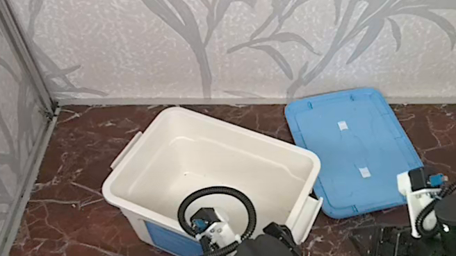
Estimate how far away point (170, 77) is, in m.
1.225
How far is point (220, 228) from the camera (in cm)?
72.9
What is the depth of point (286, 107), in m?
1.216
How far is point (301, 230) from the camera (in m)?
0.847
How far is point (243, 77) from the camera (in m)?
1.229
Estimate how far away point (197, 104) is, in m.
1.241
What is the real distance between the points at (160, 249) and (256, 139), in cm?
28.1
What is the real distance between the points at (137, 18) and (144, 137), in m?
0.305
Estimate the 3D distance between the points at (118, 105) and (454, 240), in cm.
90.2
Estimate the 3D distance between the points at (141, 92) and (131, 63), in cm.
9.1
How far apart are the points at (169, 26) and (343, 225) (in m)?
0.565
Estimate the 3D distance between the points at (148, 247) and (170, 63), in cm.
44.1
